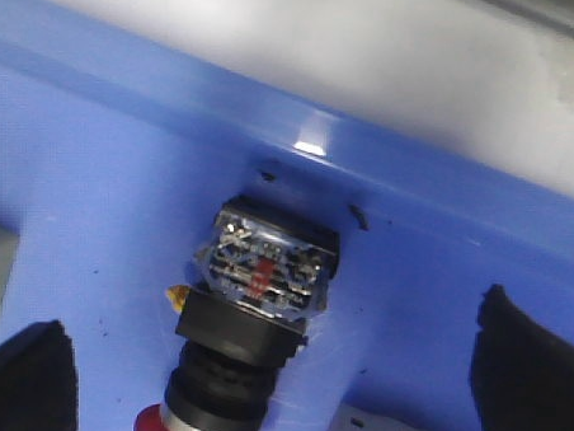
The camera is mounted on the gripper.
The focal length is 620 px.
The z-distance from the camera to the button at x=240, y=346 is 0.169 meters.
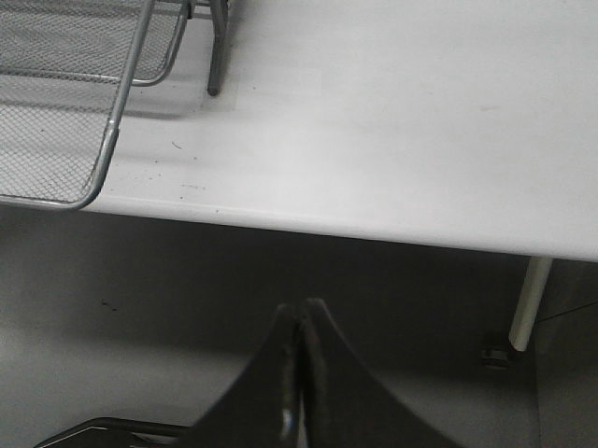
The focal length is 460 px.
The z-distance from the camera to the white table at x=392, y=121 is 0.405 meters.
